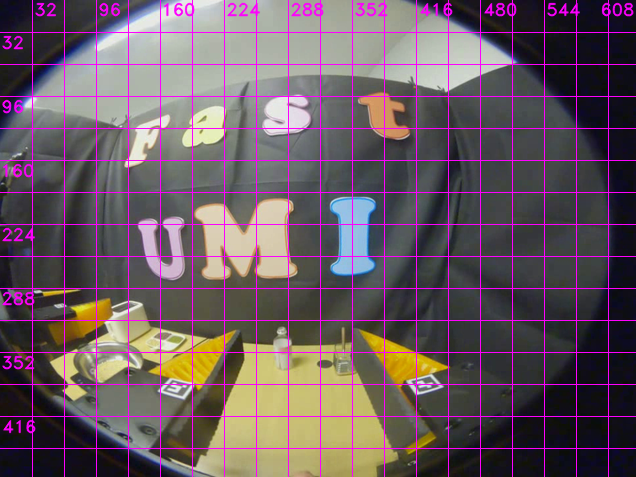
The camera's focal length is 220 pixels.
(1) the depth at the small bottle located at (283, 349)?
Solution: 0.573 metres.
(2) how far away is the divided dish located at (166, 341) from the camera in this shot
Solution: 0.619 metres.
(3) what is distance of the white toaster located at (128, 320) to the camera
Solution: 0.555 metres.
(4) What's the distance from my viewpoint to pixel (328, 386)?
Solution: 0.496 metres.
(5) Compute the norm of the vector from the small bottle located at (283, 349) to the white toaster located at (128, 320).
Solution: 0.682 metres.
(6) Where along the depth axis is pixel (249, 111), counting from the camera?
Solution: 0.710 metres.
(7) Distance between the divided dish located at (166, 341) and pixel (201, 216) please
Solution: 0.623 metres.
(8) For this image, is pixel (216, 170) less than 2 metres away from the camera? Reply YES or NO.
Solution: YES.
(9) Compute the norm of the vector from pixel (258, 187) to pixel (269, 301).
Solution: 0.477 metres.
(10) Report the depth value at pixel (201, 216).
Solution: 0.705 metres.
